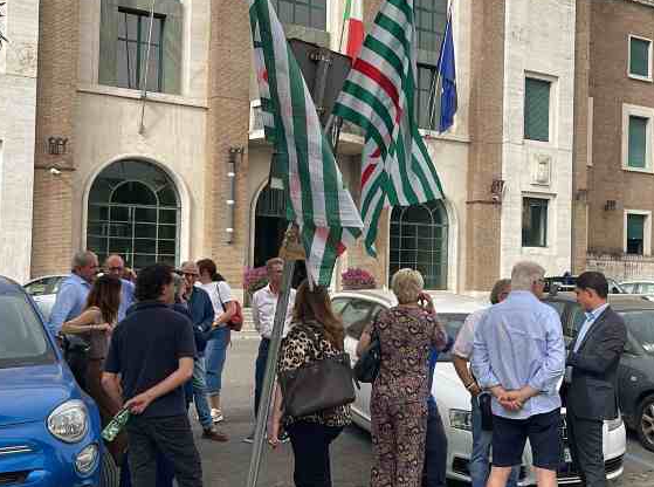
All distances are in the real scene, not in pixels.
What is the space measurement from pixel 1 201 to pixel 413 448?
16.4 m

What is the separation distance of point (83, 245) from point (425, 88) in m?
12.9

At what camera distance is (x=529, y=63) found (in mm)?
28897

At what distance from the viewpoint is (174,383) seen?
15.6 ft

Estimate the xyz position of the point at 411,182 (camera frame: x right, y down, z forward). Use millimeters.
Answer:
(616, -450, 6090)

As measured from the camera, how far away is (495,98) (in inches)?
1104

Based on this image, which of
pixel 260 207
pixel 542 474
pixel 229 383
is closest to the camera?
pixel 542 474

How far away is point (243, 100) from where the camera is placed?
2327 centimetres

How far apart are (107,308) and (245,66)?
1788cm

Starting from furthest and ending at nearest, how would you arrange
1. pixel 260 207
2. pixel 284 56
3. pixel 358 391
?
1. pixel 260 207
2. pixel 358 391
3. pixel 284 56

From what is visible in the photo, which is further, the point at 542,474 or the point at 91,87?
the point at 91,87

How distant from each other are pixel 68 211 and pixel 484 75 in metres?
14.6

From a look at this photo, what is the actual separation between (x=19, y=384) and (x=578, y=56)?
29.2 m

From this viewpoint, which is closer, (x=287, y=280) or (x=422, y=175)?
(x=287, y=280)

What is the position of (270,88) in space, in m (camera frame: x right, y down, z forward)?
(-0.29, -0.79, 4.23)

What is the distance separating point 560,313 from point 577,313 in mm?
209

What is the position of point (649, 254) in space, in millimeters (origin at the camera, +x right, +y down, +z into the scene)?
(13517, 468, 35041)

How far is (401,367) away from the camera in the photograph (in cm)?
560

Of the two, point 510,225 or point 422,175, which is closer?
point 422,175

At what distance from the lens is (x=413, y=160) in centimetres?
616

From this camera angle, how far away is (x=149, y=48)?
2242cm

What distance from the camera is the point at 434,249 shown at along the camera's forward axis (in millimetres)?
28092

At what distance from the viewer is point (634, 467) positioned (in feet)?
26.0
